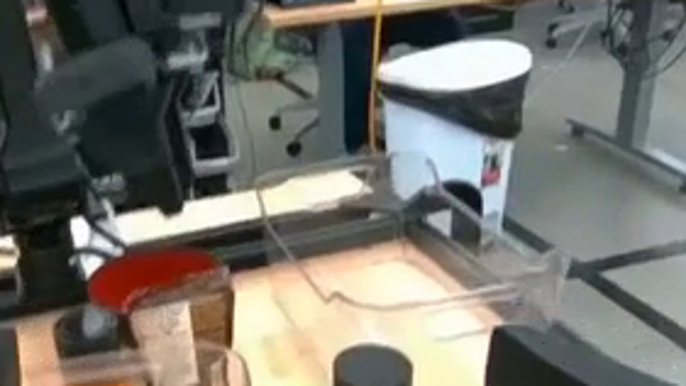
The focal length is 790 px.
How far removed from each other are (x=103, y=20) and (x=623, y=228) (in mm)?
2548

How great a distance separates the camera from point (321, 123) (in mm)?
2911

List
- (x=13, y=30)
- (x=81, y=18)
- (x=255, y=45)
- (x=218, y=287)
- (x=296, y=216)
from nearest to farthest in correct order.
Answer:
(x=81, y=18) → (x=218, y=287) → (x=13, y=30) → (x=296, y=216) → (x=255, y=45)

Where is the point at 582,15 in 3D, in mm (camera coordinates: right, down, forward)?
(1330, -1016, 4962)

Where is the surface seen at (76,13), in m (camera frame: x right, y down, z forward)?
(-0.139, -0.094, 0.396)

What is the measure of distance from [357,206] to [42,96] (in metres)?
0.523

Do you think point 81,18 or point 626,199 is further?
point 626,199

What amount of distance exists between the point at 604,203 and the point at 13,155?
2550 mm

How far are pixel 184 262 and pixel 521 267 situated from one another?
0.275 m

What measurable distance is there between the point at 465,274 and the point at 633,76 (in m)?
2.583

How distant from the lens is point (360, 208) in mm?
846

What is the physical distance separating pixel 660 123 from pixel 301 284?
10.338 ft

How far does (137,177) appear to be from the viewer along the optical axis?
16.26 inches

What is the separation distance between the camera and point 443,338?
554mm

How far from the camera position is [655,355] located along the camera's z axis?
82.57 inches

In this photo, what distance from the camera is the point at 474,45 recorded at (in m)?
2.493

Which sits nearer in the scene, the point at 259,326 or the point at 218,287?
the point at 218,287

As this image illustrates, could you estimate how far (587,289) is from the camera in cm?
238.1

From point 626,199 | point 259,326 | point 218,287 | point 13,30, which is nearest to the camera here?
point 218,287

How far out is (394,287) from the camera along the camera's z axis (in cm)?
75.1

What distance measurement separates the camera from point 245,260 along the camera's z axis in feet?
2.575

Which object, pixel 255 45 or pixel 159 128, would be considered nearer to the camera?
pixel 159 128

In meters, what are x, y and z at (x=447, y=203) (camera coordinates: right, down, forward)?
(0.097, 0.012, 0.812)
